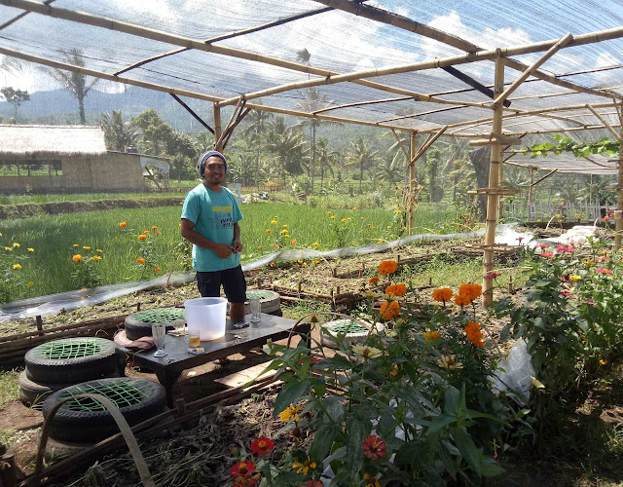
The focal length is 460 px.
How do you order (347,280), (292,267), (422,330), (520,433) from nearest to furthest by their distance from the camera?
(520,433) < (422,330) < (347,280) < (292,267)

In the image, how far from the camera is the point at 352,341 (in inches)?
110

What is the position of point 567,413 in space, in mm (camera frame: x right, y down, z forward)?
(1128, 750, 2018)

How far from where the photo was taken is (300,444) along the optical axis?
1769 mm

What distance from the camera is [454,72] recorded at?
3.75 meters

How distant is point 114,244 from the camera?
673cm

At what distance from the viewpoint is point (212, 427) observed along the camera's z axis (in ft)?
6.41

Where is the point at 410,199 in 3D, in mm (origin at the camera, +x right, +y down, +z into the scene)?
(1780, -798, 8234)

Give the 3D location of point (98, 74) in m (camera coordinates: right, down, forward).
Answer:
(-1.86, -1.48, 4.00)

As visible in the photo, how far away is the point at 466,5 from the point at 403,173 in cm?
3372

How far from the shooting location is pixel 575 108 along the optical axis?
5.65 metres

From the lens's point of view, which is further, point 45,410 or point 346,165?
point 346,165

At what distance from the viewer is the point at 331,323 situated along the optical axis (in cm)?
325

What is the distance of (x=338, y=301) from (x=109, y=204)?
1267 centimetres

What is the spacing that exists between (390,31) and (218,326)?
2.38 m

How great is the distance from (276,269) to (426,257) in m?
2.16

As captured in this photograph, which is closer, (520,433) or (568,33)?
(520,433)

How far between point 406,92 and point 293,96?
1.32 m

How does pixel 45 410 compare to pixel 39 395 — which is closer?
pixel 45 410

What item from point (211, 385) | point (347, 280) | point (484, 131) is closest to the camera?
point (211, 385)

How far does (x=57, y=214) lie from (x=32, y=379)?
1172 centimetres

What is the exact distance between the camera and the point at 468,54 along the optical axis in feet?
11.1

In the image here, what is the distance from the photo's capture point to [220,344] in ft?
7.70
